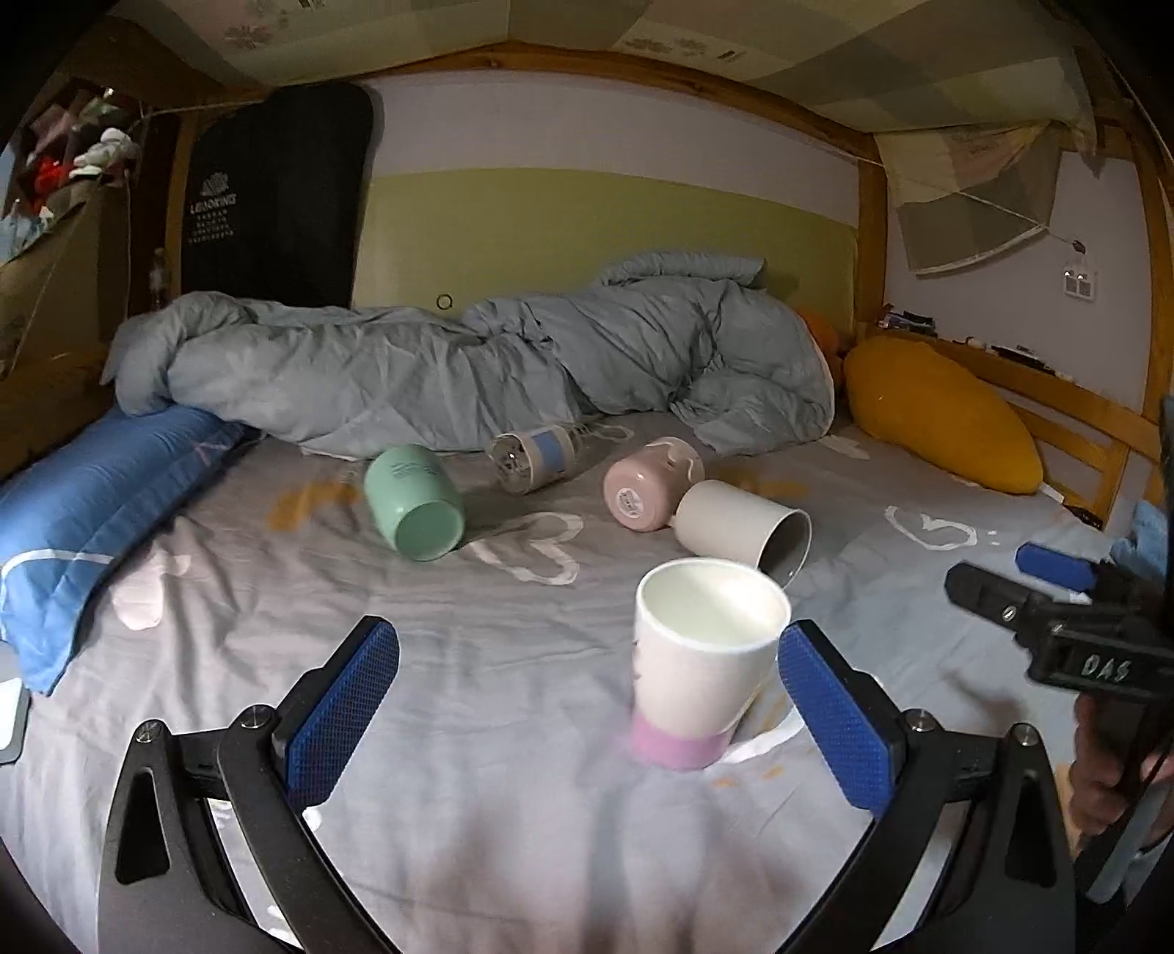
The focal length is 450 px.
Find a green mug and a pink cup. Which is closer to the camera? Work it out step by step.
Green mug: pixel (414, 503), depth: about 38.0 cm
Pink cup: pixel (646, 481), depth: about 45.2 cm
Comparison: 38.0 < 45.2
Answer: green mug
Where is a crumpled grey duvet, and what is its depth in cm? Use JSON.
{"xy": [477, 361], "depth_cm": 68.0}
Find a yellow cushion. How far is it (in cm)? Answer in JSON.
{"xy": [948, 423], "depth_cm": 65.1}
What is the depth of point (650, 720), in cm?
21.6
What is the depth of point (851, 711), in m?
0.067
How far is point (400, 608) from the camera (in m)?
0.332
